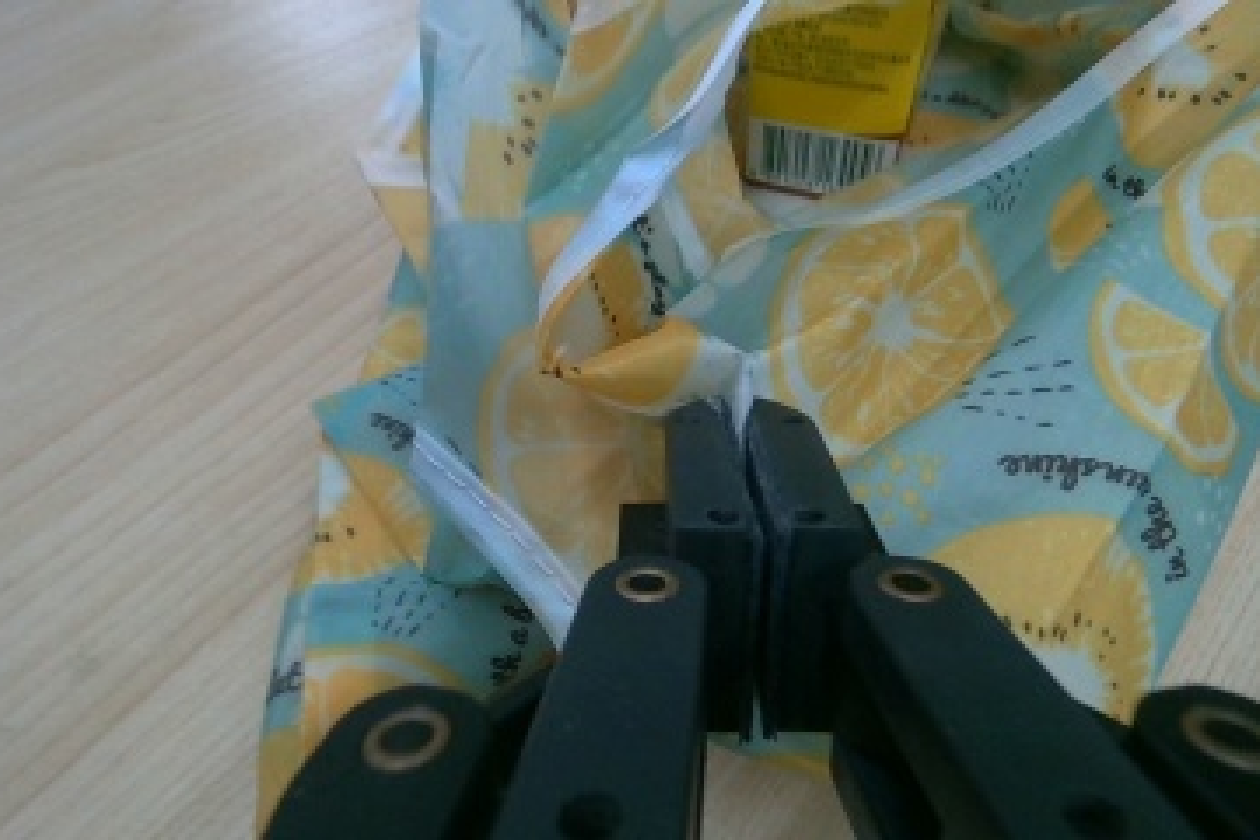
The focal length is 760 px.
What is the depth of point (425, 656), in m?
0.121
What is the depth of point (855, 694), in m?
0.073
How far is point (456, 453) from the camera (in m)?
0.120
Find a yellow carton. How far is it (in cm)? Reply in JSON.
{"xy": [831, 85], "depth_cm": 18.3}
